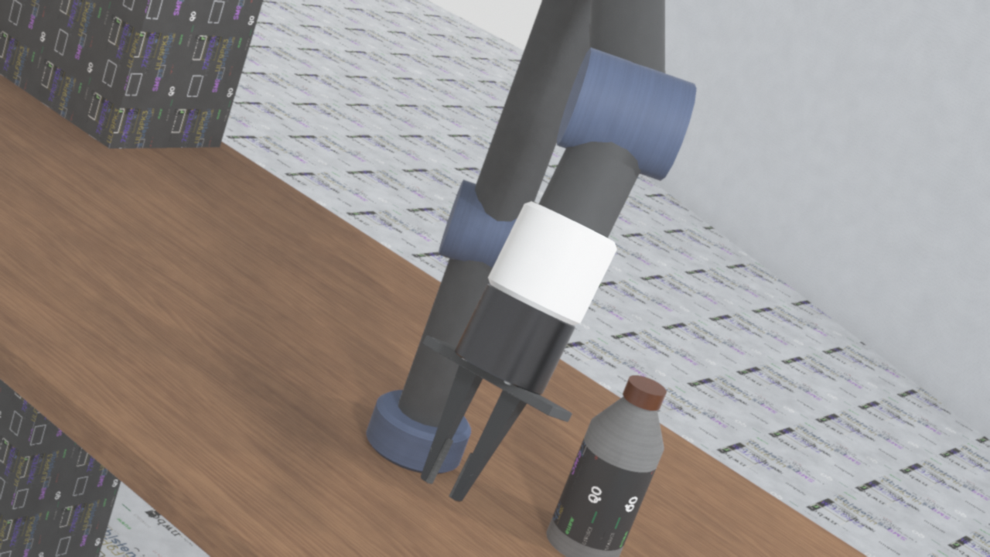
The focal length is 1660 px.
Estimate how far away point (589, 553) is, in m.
1.239
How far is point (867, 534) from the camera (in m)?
3.430
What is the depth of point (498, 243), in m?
1.229
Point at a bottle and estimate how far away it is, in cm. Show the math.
Pixel: (610, 474)
Endpoints: (577, 455), (649, 484)
Apparent size = √((649 - 577)² + (484 - 455)²) = 78 px
Actual size ≈ 5.7 cm
Distance from the camera = focal length · actual size / apparent size = 1660 · 5.7 / 78 = 121.3 cm
